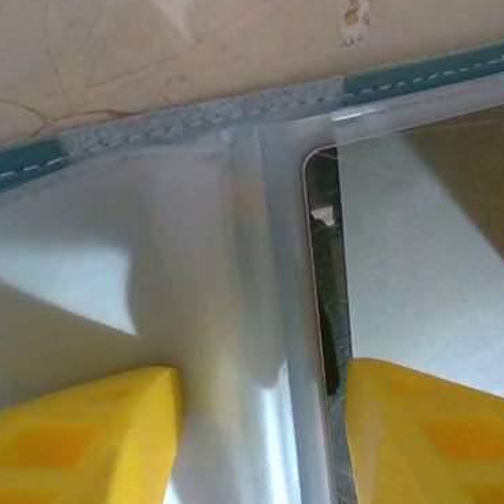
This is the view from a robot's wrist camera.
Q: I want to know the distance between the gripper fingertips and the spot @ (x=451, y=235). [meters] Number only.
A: 0.045
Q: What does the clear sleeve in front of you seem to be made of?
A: Clear, flexible plastic
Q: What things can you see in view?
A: Yellow gripper fingers, a clear plastic sleeve with teal stitched edging, a flat card-like item, a beige surface
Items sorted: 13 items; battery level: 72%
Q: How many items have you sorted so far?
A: 13 items
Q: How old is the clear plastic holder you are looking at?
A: I can't tell its age from a photo.
